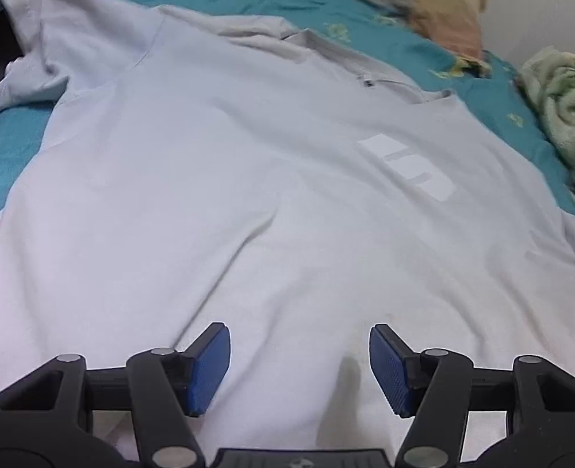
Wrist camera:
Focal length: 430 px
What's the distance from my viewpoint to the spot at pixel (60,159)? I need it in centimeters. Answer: 21.9 centimeters
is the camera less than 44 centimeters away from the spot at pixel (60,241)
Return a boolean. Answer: True
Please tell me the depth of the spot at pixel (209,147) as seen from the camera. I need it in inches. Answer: 10.5 inches
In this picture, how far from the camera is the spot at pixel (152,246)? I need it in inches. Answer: 8.0 inches
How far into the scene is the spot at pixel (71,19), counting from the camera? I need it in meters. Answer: 0.304 meters
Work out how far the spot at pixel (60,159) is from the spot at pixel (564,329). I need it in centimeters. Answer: 34.9 centimeters
